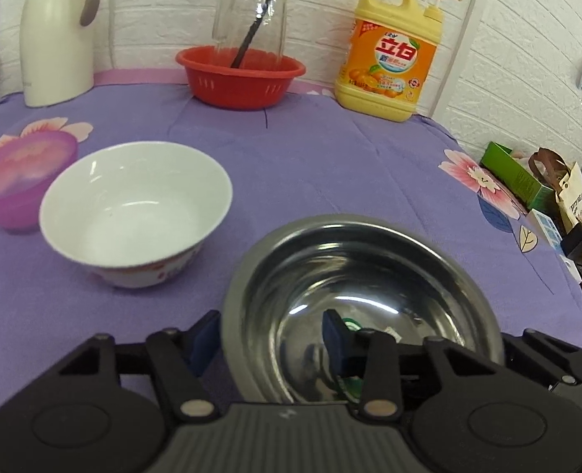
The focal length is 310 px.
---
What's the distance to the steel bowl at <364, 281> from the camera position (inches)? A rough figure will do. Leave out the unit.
7

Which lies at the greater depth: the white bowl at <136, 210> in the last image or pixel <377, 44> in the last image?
pixel <377, 44> in the last image

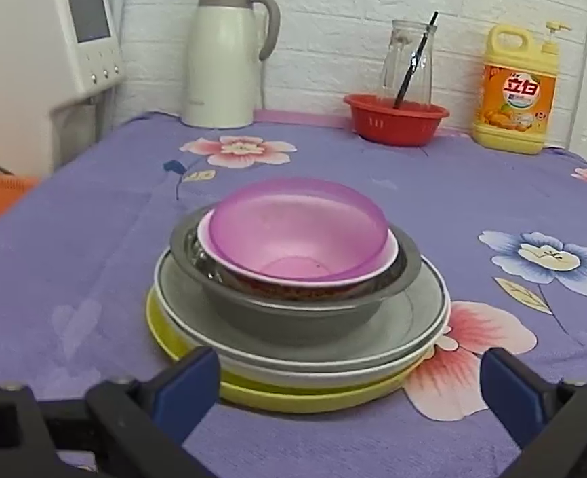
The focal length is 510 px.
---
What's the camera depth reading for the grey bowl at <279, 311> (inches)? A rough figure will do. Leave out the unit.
9

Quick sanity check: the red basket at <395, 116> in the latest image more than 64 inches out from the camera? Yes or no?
no

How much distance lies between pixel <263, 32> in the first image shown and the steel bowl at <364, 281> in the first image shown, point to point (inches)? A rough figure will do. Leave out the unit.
14

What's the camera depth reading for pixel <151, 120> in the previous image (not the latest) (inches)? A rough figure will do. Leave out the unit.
13

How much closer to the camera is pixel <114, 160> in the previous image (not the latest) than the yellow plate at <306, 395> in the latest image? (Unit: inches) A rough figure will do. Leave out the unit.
2

